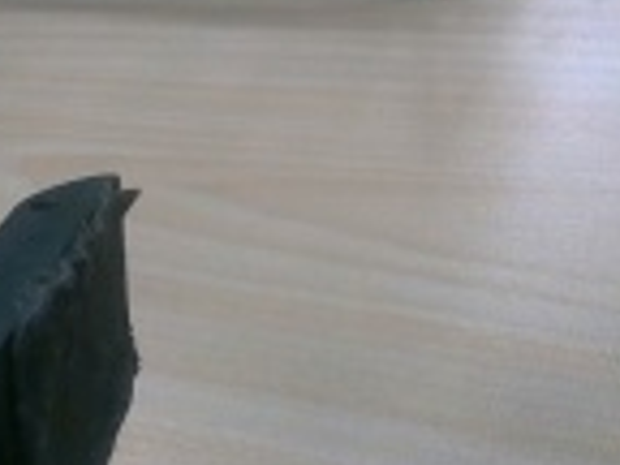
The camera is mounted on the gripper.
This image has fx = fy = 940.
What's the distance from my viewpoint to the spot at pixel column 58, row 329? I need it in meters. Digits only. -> 0.077
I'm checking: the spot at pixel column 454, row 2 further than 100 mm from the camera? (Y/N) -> Y
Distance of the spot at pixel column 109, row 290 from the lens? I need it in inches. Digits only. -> 3.6
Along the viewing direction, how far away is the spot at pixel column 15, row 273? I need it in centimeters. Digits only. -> 7.9
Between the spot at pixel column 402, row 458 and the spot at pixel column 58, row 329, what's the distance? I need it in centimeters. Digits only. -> 8.5
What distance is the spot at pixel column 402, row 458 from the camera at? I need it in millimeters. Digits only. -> 149
